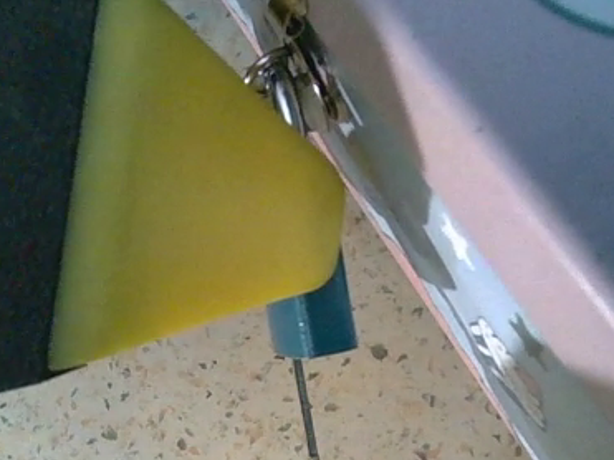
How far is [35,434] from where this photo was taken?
0.165 metres

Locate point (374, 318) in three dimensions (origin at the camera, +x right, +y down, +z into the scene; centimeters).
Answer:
(1.5, 2.0, 14.4)

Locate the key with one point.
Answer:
(305,409)

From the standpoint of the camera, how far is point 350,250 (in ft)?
0.498

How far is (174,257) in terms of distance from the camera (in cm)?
6.1

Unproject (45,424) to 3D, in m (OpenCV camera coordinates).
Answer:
(-0.068, 0.050, 0.165)

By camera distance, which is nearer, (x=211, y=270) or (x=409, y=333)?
(x=211, y=270)

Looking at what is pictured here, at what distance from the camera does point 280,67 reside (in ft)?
0.302

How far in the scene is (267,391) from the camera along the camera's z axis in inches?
5.78

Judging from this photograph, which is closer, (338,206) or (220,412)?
(338,206)

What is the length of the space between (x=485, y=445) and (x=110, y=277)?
9.7 centimetres

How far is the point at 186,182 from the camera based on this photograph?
0.203 ft

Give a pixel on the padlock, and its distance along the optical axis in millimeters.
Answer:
(311, 321), 84 millimeters

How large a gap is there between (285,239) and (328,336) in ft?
0.059

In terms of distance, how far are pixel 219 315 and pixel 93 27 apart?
0.030 meters

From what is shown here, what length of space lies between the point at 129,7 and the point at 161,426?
11.8 cm

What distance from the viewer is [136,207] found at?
58mm

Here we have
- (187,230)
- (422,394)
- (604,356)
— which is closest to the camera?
(604,356)

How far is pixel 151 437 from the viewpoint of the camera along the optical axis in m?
0.153
